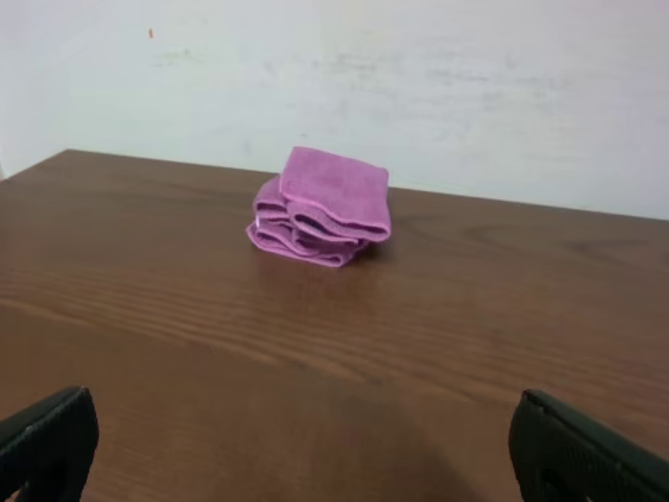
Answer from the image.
Please verify whether the lens is less than 300 millimeters from the surface at (73, 175). (yes/no)
Answer:
no
Now determine: the surface at (315, 201) or the surface at (244, 99), which is farther from the camera?
Answer:
the surface at (244, 99)
Find the depth of the surface at (22, 88). In millimeters, please.
Answer:
~711 millimeters
How far does the camera sit from the surface at (20, 66) (millimeters)?
Answer:
~693 millimeters
Would you say the surface at (308, 91) sits under 900 millimeters away from the camera? (yes/no)
Answer:
yes
Estimate the camera's range to the surface at (34, 243). In millimeters, please.
Answer:
~449 millimeters
